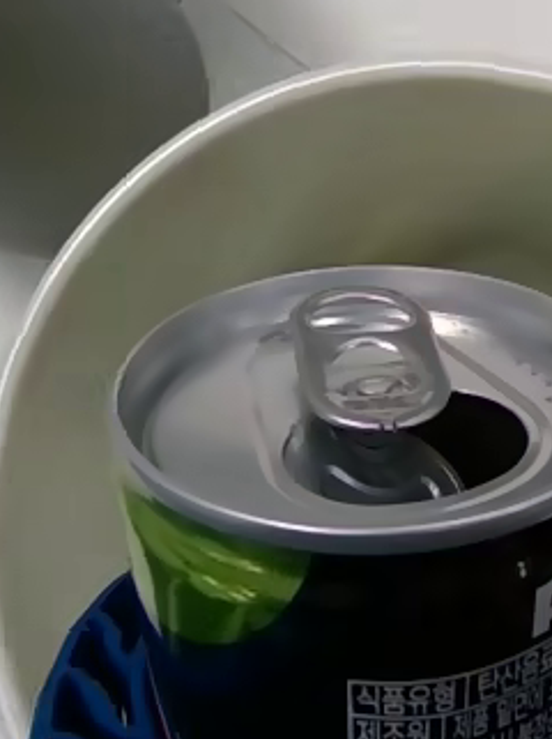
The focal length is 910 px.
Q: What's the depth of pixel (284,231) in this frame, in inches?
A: 10.7 in
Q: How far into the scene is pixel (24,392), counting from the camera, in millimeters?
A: 231 mm
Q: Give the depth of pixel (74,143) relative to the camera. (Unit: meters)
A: 0.347 m
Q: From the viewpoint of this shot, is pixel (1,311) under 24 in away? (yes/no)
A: yes
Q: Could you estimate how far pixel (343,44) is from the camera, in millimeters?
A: 437 mm
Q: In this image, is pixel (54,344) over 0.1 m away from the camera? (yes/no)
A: yes
